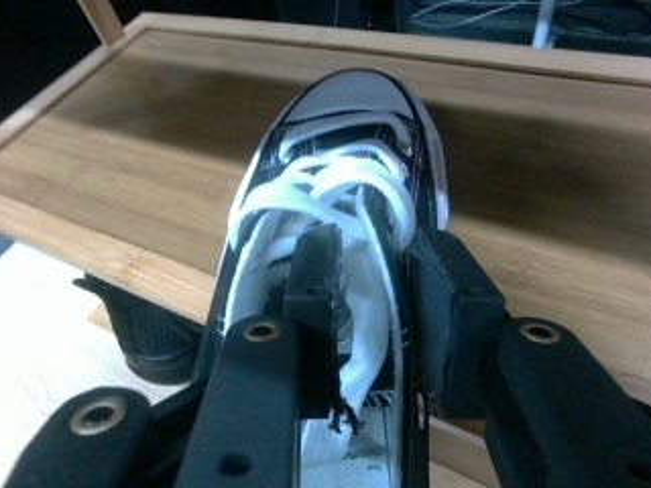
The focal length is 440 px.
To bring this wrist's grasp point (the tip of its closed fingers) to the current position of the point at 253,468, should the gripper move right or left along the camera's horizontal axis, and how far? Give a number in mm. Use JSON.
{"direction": "left", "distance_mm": 18}

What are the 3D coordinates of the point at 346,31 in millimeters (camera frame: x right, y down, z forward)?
(15, -152, 314)

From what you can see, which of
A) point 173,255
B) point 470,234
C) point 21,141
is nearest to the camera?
point 470,234

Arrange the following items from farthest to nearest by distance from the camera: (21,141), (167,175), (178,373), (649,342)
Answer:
(178,373), (21,141), (167,175), (649,342)

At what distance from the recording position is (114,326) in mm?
328

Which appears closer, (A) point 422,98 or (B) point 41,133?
(A) point 422,98

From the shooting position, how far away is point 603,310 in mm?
164

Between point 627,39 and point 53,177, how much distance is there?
1.829m

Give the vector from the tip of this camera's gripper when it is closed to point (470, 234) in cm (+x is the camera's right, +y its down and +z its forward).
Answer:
(5.5, -1.3, 8.4)

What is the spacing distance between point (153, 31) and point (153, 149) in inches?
6.35

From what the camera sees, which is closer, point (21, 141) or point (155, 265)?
point (155, 265)

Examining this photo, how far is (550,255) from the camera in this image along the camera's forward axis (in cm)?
18.3

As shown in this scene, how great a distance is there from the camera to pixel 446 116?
0.245 m

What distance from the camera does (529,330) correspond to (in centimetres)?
7.5

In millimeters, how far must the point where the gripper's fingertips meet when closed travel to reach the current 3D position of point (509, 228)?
109

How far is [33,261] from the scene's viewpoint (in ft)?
1.630

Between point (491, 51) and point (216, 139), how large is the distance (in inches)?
6.95

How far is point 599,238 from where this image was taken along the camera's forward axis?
183 millimetres

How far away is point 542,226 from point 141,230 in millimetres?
195

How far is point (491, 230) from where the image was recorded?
19.5cm

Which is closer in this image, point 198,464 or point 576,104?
point 198,464

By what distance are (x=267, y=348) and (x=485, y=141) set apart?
0.196m

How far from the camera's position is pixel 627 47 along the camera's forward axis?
4.811 feet

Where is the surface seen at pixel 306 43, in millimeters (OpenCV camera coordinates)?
(-14, -145, 318)

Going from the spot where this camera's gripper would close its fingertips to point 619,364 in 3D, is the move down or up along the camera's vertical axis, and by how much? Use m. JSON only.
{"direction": "down", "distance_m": 0.034}

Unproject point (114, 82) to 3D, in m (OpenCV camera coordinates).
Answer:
(-0.158, -0.122, 0.332)
